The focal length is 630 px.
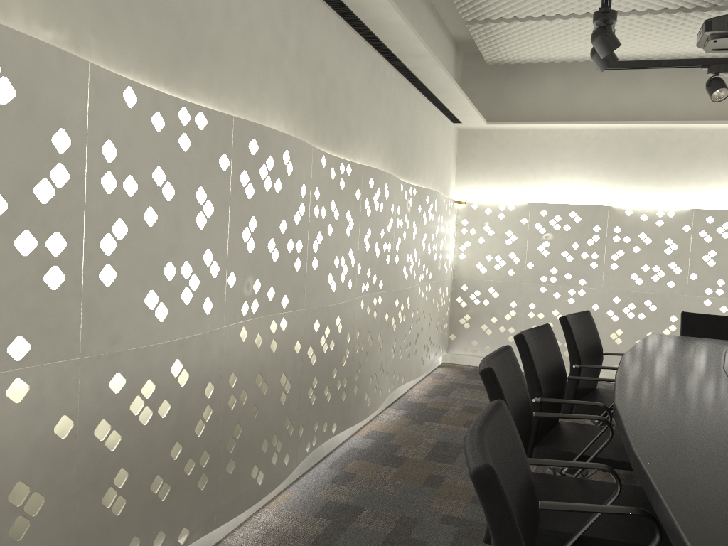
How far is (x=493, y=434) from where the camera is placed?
111cm

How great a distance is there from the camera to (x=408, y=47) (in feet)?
10.4

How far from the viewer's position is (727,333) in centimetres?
335

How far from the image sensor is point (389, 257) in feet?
11.8

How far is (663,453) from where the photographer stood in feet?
4.25

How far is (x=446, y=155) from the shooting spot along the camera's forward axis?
5039mm

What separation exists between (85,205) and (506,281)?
4190 millimetres

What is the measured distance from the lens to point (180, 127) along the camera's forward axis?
1.71m

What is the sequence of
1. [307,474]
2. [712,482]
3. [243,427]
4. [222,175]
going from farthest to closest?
1. [307,474]
2. [243,427]
3. [222,175]
4. [712,482]

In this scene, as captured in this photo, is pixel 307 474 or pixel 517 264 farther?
pixel 517 264

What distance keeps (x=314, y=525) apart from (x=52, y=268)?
4.62 ft

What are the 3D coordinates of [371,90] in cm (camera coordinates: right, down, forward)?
(4, -94, 327)

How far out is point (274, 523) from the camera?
2.30 meters

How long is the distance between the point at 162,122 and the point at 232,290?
0.57 metres

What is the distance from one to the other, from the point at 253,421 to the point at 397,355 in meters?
1.81

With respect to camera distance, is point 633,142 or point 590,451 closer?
point 590,451

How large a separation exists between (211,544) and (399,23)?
2.25 metres

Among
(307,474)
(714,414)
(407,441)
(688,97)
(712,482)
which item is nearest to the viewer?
(712,482)

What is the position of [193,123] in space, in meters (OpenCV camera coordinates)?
(-0.48, -0.42, 1.76)

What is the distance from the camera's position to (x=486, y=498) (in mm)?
871

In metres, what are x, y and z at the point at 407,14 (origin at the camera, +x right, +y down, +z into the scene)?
(0.26, -1.55, 3.77)

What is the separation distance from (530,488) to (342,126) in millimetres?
2075

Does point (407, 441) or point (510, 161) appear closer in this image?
point (407, 441)
